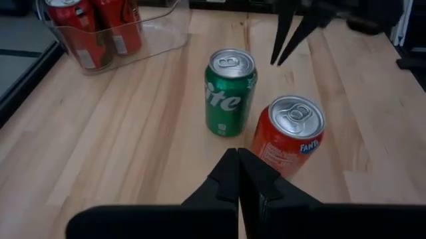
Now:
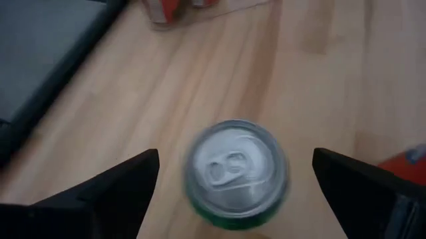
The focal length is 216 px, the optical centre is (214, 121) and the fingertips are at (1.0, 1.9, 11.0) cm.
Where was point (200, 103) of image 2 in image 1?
[127, 127]
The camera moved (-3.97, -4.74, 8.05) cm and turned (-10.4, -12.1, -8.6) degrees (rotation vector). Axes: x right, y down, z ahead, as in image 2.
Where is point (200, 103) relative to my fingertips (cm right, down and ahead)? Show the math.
Same point in image 1: (127, 127)
Lens distortion: small
With the camera's turn undone = (127, 127) rotated by (10.4, 12.1, 8.6) degrees = (179, 79)
Shift in y = 79 - 103 = -24 px
Pixels from centre = 79 - 121 = -42 px
Depth = (focal length · move down - pixels from centre · move ahead) / shift = (216 · (-4.74) - (-42) · 8.05) / (-24) = (-1023.84 - (-338.1)) / (-24) = -685.74 / (-24) = 28.6 cm
Right of the camera = (x - centre x) · depth / focal length = (200 - 214) · 28.6 / 216 = -1.9 cm
Down from the camera = (y - centre y) · depth / focal length = (103 - 121) · 28.6 / 216 = -2.4 cm
From the fingertips = (right, down, depth) - fingertips = (-1.9, -2.4, 28.6) - (1.0, 1.9, 11.0) = (-2.9, -4.3, 17.6) cm
Would closing now pinch that exact spot? no
